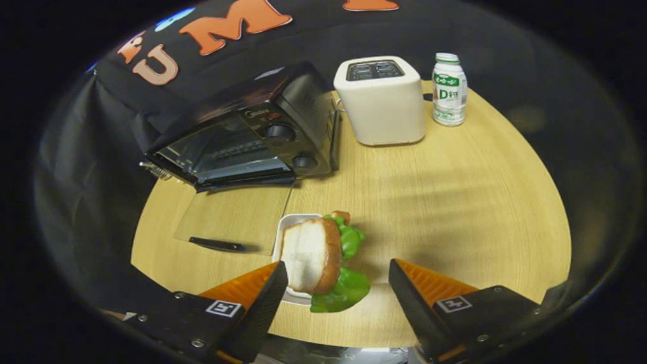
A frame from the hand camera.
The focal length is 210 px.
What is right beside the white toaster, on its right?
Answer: A white and green bottle.
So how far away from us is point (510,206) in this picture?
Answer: Somewhere near 227 mm.
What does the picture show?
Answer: A two-fingered gripper reaches over a wooden table with bread and green leaves on a white dish, a black toaster oven, a white toaster, a bottle and a knife, with a dark backdrop and colorful letters behind.
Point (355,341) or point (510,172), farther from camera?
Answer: Point (510,172) is the more distant one.
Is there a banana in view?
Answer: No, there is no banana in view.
